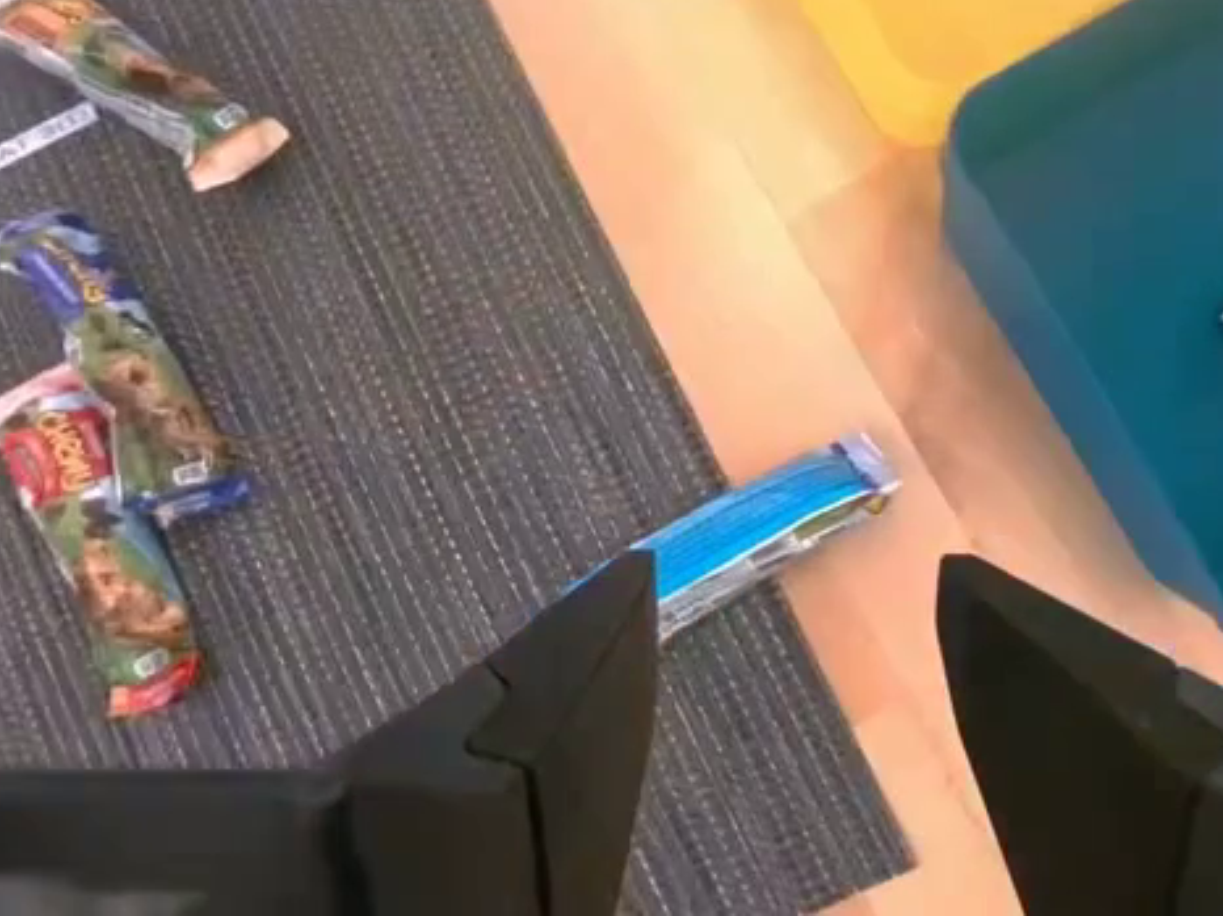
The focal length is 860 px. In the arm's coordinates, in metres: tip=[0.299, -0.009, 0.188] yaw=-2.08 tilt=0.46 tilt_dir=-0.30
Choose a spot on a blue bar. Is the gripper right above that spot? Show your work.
Blue bar: at (741, 539)
Going straight down, the gripper lands at: (805, 547)
Gap right in the picture ≈ -0.021 m
Gap up in the picture ≈ 0.002 m
Picture right, in the arm's axes = (cos(yaw), sin(yaw)) = (cos(-2.08), sin(-2.08)) = (-0.487, -0.873)
Picture up, in the arm's axes = (-sin(yaw), cos(yaw)) = (0.873, -0.487)
Move = gap right × picture right + gap up × picture up = -0.021 × (-0.487, -0.873) + 0.002 × (0.873, -0.487) = (0.012, 0.017) m
Goal = tip + move = (0.299, -0.009) + (0.012, 0.017) = (0.311, 0.008) m
Distance to move = √(0.012² + 0.017²) = 0.021 m
Lined up (within 0.02 m)? 0.021 ≥ 0.02, so no
